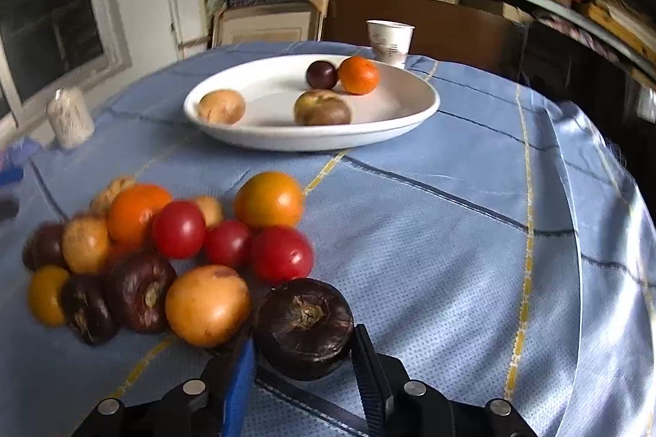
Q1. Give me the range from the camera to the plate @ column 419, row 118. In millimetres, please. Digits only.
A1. 196

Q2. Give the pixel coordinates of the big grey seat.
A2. no big grey seat visible

